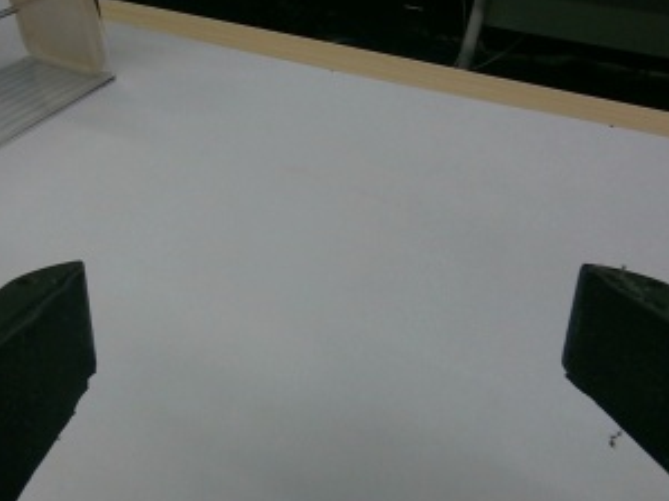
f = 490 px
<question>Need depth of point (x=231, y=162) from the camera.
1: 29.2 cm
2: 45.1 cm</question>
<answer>1</answer>
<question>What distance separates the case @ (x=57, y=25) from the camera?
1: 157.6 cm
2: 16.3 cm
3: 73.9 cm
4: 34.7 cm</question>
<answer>4</answer>
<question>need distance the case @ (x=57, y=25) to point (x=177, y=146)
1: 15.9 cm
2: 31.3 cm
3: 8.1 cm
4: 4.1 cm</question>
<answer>1</answer>
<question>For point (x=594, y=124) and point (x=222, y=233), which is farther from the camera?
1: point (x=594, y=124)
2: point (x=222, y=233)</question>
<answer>1</answer>
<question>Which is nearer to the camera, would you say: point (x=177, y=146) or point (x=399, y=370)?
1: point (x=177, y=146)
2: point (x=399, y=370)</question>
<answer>2</answer>
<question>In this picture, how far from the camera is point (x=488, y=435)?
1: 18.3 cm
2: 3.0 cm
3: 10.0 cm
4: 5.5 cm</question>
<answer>1</answer>
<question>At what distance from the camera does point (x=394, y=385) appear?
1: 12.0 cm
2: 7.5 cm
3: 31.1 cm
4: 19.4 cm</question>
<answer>4</answer>
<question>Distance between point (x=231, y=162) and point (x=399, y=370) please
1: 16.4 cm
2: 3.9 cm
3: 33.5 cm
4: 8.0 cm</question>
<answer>1</answer>
